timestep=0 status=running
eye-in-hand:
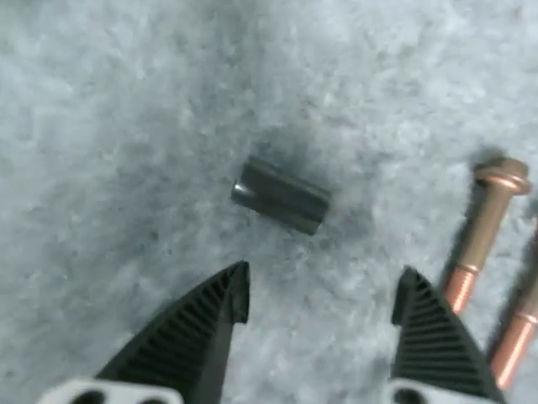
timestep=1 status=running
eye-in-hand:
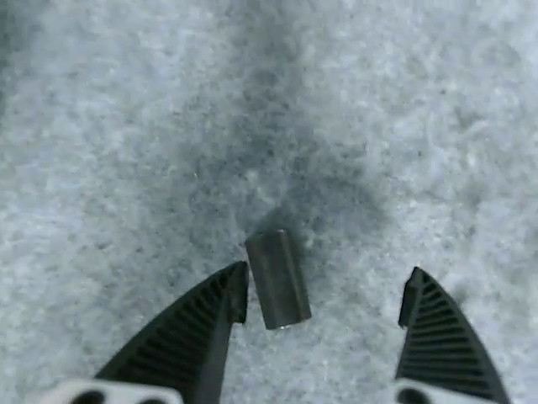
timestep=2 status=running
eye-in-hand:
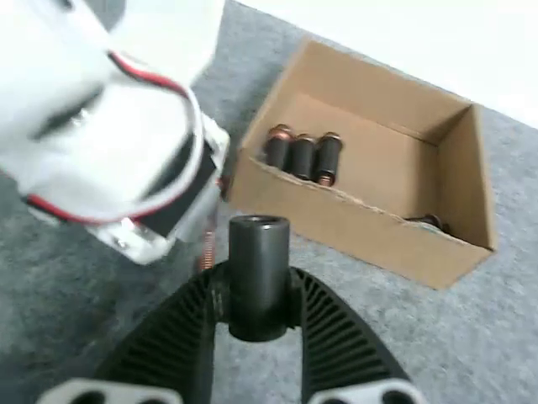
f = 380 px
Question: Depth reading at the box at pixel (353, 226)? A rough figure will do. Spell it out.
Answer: Twenty-two centimetres

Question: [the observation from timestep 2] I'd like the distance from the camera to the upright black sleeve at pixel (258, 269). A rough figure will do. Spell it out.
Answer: Eleven centimetres

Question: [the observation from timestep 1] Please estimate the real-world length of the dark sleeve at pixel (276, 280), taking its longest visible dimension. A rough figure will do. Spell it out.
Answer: Three centimetres

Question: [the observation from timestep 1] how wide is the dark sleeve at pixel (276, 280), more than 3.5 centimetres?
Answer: No

